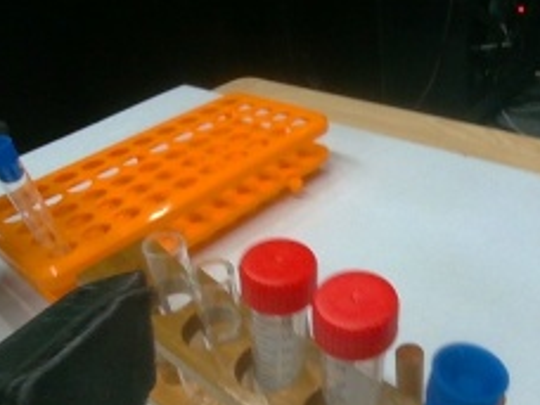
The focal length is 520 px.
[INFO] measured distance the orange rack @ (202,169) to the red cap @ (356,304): 0.277 m
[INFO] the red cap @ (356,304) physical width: 0.019 m
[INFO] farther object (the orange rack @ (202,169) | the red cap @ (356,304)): The orange rack
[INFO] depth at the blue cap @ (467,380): 0.110 m
